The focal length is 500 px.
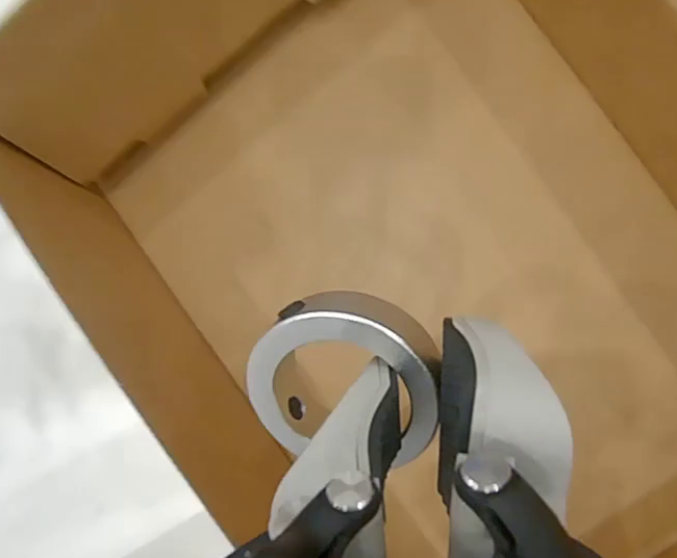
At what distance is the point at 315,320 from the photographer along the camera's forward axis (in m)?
0.113

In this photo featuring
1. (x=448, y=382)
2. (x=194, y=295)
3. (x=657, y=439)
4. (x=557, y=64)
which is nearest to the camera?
(x=448, y=382)

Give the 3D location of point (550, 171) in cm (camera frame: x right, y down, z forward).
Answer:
(9.0, -4.6, 20.8)

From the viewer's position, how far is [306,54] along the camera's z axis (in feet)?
0.789

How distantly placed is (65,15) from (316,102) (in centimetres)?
9.9

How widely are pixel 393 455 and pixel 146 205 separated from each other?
0.198 m

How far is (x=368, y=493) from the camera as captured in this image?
8.2 cm

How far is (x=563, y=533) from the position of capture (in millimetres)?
71

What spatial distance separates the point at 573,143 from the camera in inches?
8.12

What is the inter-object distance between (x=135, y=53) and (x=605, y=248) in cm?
20.8

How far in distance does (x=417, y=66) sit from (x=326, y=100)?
42mm

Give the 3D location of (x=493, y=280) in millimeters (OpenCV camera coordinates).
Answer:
(68, 0, 211)

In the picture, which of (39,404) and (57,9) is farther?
(39,404)

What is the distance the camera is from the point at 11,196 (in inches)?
8.10

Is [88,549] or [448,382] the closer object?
[448,382]

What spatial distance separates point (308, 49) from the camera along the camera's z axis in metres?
0.240

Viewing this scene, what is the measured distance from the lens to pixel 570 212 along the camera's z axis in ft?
0.670

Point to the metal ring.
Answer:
(337, 315)
